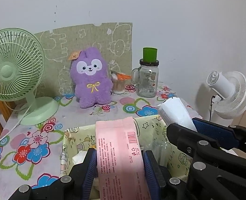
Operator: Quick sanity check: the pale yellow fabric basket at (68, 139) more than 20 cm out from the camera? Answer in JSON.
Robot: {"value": true}
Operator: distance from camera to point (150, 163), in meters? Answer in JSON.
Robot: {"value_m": 0.094}
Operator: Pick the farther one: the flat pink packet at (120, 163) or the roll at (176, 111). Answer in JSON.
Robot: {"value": "roll"}
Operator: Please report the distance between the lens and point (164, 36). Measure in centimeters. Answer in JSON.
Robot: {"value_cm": 59.7}
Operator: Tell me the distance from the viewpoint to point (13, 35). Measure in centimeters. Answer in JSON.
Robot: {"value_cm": 25.5}
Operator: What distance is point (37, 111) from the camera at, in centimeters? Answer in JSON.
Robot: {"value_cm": 44.4}
